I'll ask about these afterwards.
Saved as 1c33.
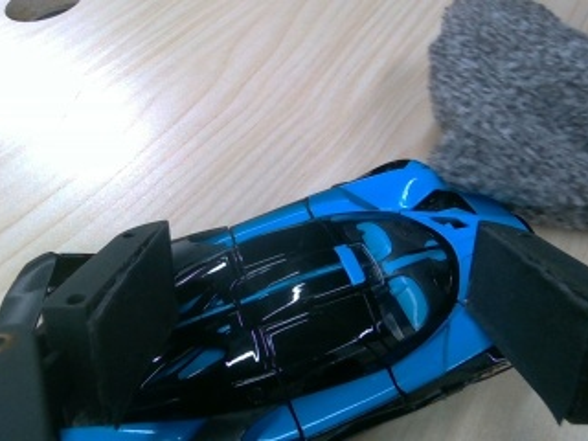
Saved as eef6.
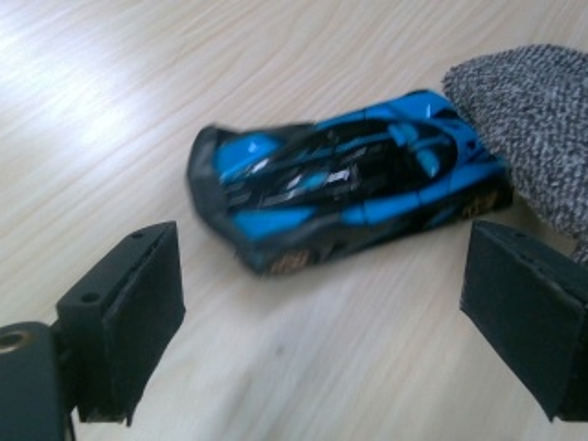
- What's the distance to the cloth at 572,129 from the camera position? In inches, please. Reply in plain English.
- From where the picture was taken, the cloth at 572,129 is about 5.1 inches away.
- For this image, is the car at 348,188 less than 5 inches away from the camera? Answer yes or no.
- No.
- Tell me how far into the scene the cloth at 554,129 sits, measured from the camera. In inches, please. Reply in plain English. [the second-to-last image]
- The camera depth at the cloth at 554,129 is 5.5 inches.
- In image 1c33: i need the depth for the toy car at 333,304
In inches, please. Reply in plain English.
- The distance from the camera to the toy car at 333,304 comes out to 3.9 inches.
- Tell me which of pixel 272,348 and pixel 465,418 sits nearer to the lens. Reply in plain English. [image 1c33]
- For pixel 272,348 versus pixel 465,418, closer to the camera is pixel 272,348.
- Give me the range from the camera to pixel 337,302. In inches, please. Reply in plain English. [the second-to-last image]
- The photo places pixel 337,302 at a depth of 3.9 inches.
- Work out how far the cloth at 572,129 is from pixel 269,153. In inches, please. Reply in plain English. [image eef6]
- Straight-line distance, the cloth at 572,129 to pixel 269,153: 4.3 inches.
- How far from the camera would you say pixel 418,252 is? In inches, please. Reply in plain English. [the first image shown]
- Pixel 418,252 sits 4.4 inches from the camera.
